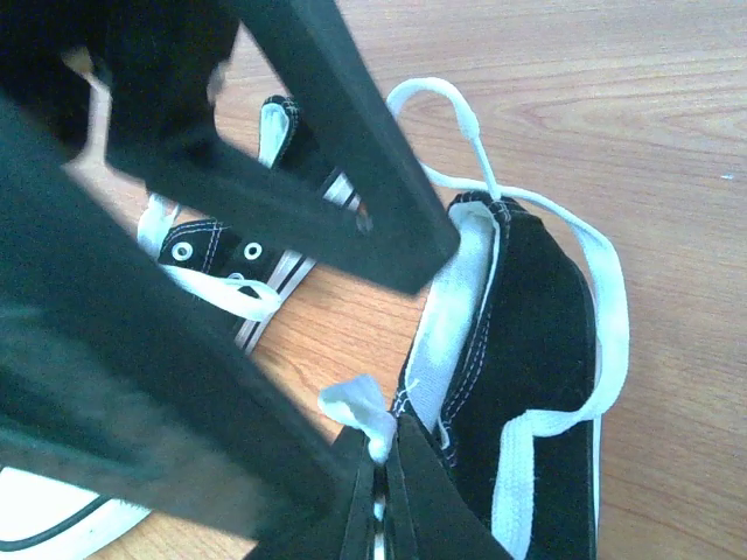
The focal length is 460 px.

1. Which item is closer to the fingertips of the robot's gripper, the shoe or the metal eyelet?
the shoe
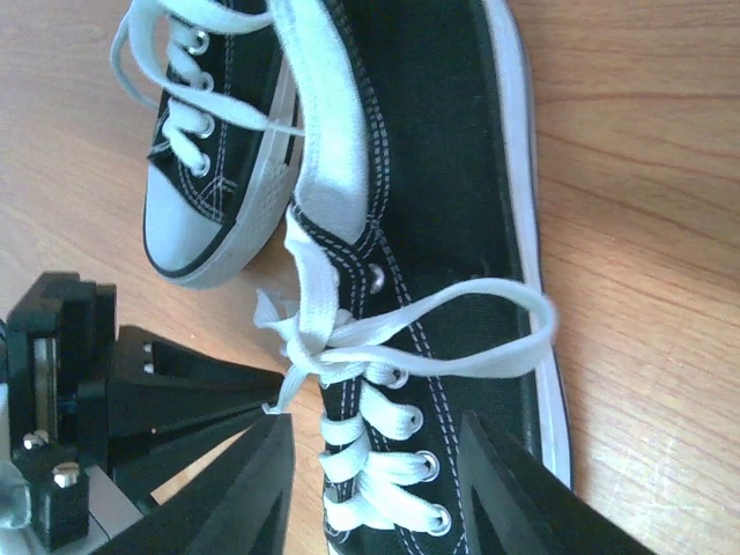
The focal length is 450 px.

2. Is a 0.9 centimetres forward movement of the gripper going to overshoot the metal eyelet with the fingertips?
no
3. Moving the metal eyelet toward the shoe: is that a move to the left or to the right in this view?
left
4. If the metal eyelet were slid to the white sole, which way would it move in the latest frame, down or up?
up
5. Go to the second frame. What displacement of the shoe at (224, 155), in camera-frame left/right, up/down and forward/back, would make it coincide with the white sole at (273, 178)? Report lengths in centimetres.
1.9 centimetres to the right, 0.8 centimetres down and 0.8 centimetres forward
